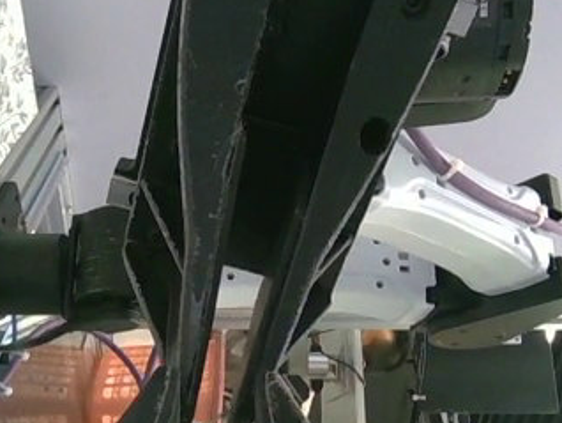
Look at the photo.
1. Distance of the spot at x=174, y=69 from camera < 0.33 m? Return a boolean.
true
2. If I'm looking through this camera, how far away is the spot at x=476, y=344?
0.538 m.
